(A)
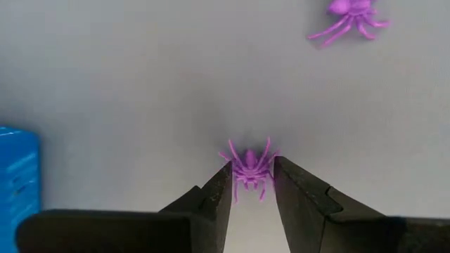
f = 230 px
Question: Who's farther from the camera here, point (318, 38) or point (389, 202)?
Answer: point (389, 202)

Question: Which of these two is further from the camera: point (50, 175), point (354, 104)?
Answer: point (50, 175)

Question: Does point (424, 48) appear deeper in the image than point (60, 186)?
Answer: No

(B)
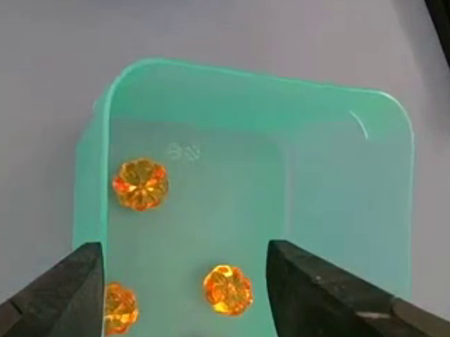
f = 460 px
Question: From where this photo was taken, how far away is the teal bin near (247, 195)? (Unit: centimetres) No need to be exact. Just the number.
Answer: 23

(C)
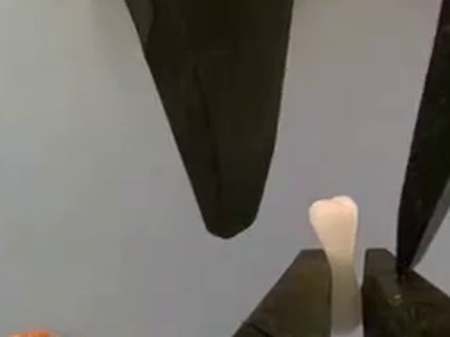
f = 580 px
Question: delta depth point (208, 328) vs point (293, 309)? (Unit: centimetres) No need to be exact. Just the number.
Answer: 13

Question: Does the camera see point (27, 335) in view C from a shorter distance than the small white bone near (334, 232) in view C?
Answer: No

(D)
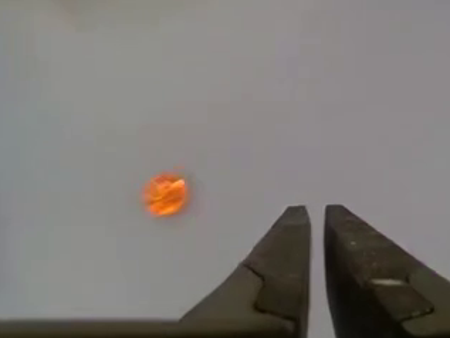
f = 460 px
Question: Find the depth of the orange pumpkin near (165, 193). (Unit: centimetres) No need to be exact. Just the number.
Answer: 27

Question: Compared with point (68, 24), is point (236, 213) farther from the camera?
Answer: No

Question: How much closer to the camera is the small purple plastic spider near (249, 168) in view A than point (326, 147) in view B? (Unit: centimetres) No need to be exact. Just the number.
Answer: 12

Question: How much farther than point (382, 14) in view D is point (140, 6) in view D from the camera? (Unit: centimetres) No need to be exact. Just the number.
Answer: 6

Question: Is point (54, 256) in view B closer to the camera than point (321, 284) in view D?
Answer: Yes

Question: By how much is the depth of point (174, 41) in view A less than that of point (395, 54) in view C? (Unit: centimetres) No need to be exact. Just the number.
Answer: 17

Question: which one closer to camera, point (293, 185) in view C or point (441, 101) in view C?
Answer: point (441, 101) in view C

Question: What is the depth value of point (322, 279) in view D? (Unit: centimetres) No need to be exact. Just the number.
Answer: 24

